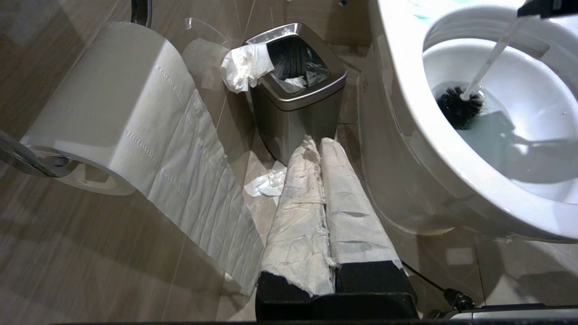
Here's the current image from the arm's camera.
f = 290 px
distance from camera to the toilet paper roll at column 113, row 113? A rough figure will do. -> approximately 7 in
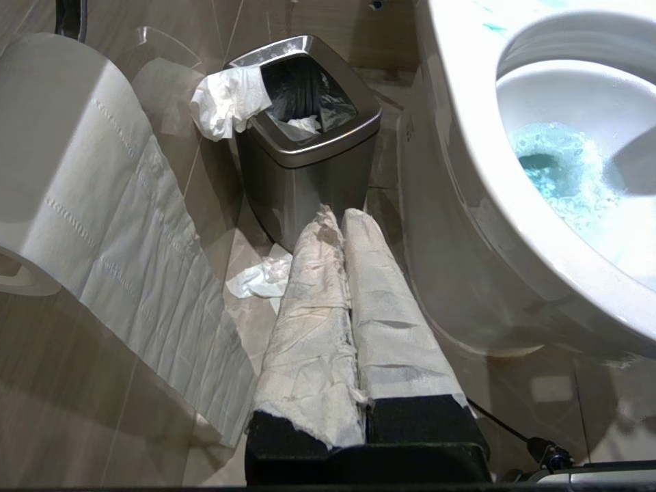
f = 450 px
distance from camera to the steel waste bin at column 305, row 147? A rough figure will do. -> approximately 23 in
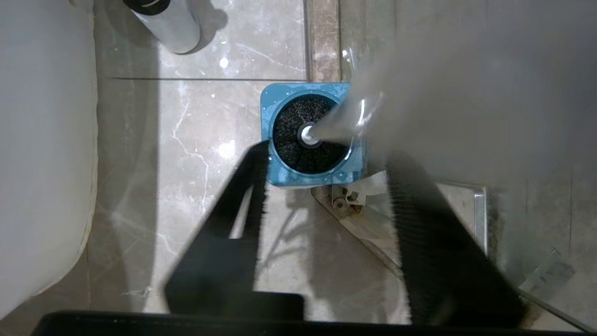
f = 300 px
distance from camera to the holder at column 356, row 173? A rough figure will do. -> approximately 12 in
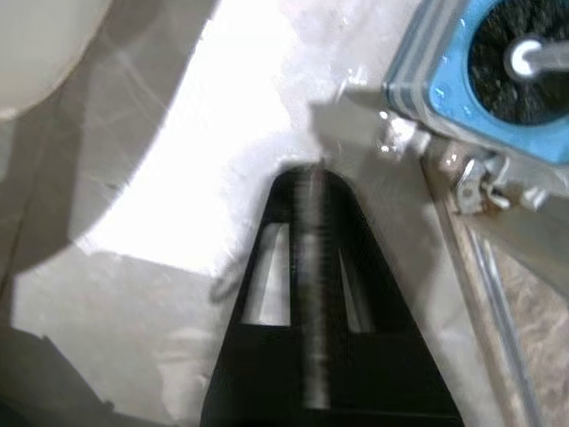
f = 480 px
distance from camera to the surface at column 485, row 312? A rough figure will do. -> approximately 18 in
